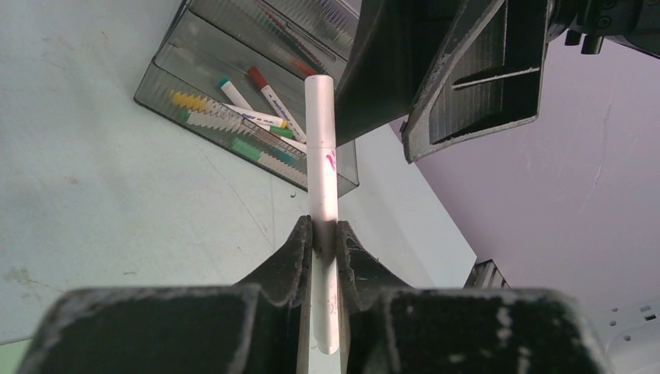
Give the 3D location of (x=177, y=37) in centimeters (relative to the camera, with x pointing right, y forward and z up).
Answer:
(-16.2, 34.7, 15.8)

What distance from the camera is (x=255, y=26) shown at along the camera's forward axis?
0.347 meters

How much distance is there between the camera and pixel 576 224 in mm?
596

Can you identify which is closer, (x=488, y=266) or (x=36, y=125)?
(x=36, y=125)

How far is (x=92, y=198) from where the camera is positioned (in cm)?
23.6

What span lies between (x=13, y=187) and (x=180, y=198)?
0.104 meters

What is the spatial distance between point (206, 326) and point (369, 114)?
0.516ft

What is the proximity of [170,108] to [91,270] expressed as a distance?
155 mm

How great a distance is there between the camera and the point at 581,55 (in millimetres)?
538

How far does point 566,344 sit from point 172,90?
31.8 centimetres

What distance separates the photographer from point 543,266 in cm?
64.0

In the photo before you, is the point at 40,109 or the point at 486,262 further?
the point at 486,262

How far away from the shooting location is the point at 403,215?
0.535 m

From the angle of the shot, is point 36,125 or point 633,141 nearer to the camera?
point 36,125

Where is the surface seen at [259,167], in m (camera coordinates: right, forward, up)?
(-0.079, 0.368, 0.022)

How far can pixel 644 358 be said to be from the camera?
29.4 centimetres

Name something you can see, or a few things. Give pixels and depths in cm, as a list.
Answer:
- white marker [321, 141]: 13.8 cm

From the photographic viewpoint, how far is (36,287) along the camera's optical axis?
192 mm
